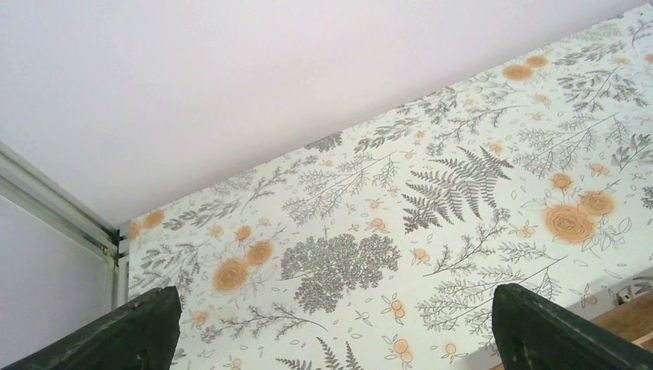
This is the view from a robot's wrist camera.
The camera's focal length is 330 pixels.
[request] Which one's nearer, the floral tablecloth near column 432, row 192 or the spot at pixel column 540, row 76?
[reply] The floral tablecloth near column 432, row 192.
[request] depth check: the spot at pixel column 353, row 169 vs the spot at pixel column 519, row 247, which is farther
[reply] It would be the spot at pixel column 353, row 169.
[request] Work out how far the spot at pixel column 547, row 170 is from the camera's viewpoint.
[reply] The camera is 382 millimeters from the spot at pixel column 547, row 170.
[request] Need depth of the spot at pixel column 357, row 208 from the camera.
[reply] It's roughly 400 millimeters from the lens.
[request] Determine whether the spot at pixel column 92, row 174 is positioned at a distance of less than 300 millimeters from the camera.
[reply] Nope
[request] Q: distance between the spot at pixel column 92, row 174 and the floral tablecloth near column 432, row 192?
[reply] approx 423 millimeters
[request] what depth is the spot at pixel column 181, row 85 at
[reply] Its depth is about 388 millimeters.
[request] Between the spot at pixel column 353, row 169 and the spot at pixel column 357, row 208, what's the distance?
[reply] I get 63 millimeters.
